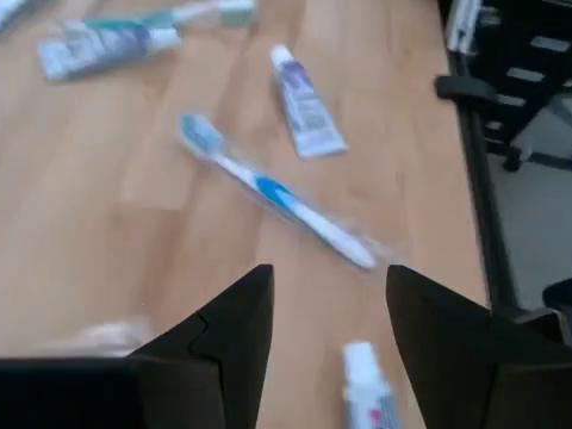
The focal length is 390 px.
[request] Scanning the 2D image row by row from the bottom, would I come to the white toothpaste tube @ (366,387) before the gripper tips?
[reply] yes
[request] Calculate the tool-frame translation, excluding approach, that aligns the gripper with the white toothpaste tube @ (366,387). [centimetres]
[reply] 2.3 right, 8.6 down
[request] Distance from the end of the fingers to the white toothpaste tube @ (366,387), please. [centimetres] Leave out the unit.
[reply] 10.2
